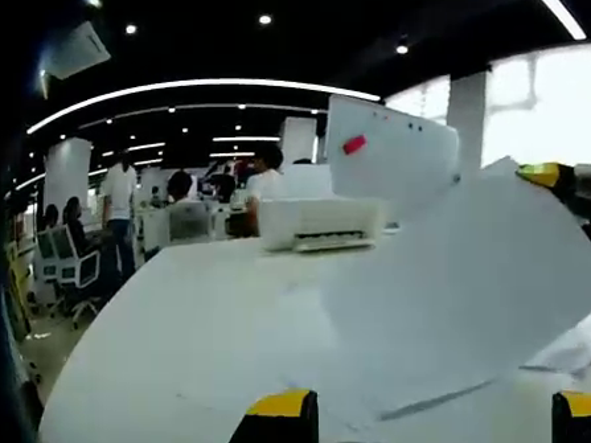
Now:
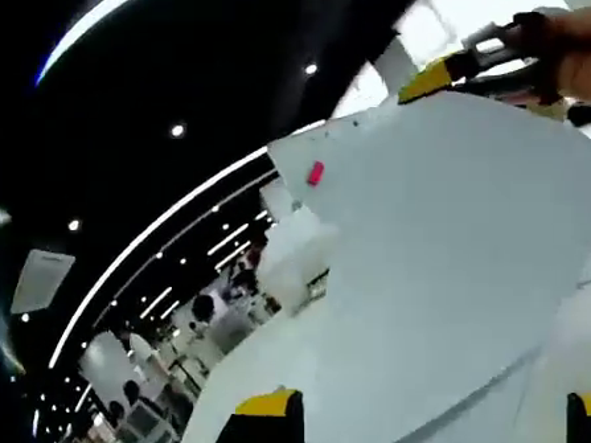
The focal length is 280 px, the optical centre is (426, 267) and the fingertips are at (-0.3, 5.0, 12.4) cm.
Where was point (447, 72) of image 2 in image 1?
[557, 178]
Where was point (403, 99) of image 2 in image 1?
[522, 174]
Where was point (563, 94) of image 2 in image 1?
out of view
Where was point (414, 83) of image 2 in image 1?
[538, 173]
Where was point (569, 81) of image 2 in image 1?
out of view
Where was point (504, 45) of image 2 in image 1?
out of view
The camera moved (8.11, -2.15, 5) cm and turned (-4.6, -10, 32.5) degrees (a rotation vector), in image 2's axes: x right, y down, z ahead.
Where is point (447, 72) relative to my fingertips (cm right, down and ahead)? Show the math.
In image 1: (557, 178)
Lens distortion: too large to triangulate
Depth by eye ≈ 17.0 cm
Right of the camera ≈ 1.5 cm
Down from the camera ≈ -14.5 cm
From the fingertips = (right, down, depth) - fingertips = (1.5, -14.5, 17.0) - (-0.3, 5.0, 12.4) = (1.8, -19.5, 4.6) cm
Between the fingers? no
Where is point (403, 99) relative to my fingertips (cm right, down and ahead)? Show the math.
In image 1: (522, 174)
Lens distortion: large, but it has little effect on this depth
Corrected for the turn = (522, 174) rotated by (4.6, 10, -32.5) degrees = (502, 87)
Disparity in x = 502 - 403 = 99 px
Pixels from centre = 502 - 426 = 76 px
Depth = (focal length · move right - pixels from centre · move ahead) / disparity = (280 · 8.11 - 76 · 5) / 99 = (2270.8 - 380) / 99 = 1890.8 / 99 = 19.1 cm
Right of the camera ≈ -1.8 cm
Down from the camera ≈ -13.2 cm
From the fingertips = (right, down, depth) - fingertips = (-1.8, -13.2, 19.1) - (-0.3, 5.0, 12.4) = (-1.5, -18.2, 6.7) cm
Between the fingers? no
